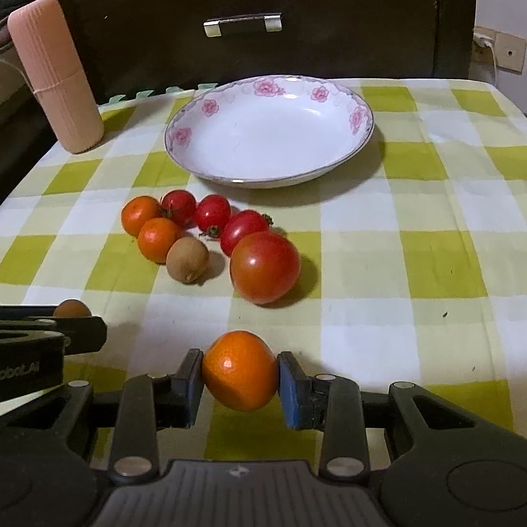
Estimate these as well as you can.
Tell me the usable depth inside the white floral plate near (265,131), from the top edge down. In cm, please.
3
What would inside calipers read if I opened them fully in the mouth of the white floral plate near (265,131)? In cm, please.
17
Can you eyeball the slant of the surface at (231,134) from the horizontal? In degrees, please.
6
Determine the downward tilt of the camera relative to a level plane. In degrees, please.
52
